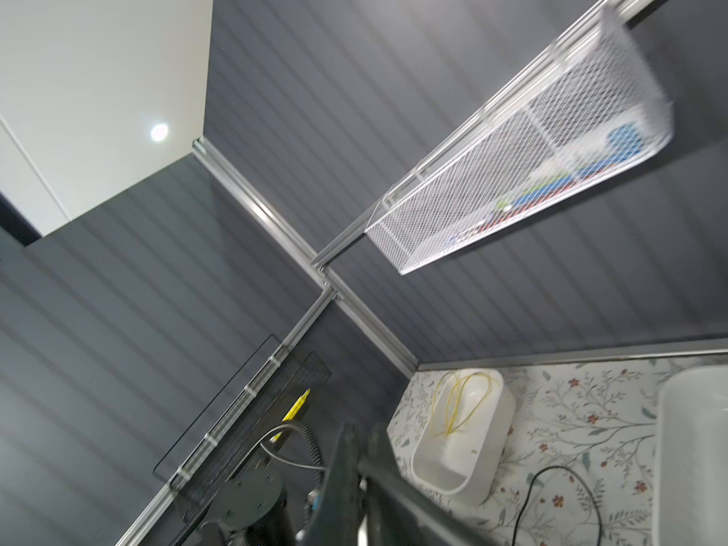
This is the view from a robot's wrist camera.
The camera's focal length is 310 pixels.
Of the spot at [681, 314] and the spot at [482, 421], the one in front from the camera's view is the spot at [681, 314].
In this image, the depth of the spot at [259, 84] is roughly 25.0 inches.
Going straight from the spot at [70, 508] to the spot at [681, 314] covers 44.2 inches.
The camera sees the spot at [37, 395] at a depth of 24.1 inches.
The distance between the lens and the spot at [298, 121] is 25.2 inches.
